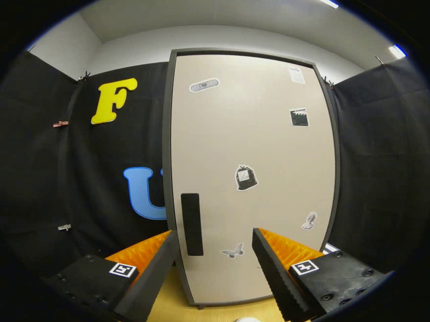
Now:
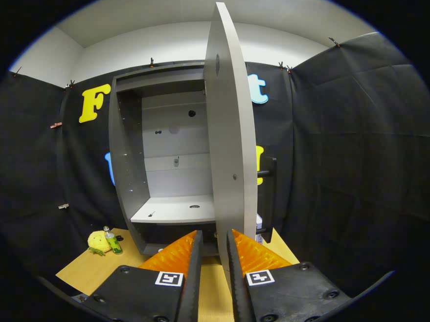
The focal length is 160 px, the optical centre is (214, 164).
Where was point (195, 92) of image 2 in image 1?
hidden
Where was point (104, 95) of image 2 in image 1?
[128, 91]
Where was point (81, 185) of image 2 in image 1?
[89, 198]
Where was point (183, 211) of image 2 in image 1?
hidden
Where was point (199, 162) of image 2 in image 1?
hidden
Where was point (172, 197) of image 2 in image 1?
hidden
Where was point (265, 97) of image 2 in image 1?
hidden
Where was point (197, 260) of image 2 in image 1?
on the gripper
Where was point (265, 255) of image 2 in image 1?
on the gripper
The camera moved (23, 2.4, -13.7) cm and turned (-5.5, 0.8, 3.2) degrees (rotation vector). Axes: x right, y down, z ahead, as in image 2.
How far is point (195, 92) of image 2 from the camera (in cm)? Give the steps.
Same point in image 1: hidden, so can't triangulate
Depth by eye ≈ 70.9 cm
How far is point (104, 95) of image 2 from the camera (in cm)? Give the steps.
Same point in image 1: (128, 91)
Lens distortion: too large to triangulate
Depth by eye ≈ 80.6 cm
